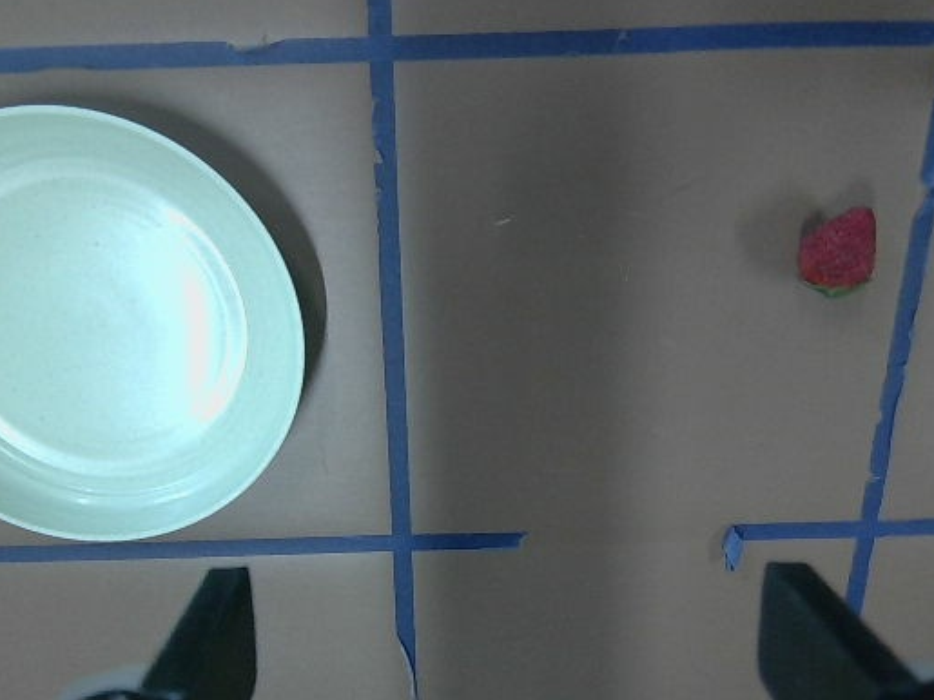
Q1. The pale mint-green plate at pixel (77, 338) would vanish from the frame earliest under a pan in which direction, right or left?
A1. right

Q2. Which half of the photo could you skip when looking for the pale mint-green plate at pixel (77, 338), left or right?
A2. right

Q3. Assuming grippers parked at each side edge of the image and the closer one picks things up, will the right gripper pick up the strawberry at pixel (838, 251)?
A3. yes

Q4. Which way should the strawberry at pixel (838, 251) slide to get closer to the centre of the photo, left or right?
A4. left

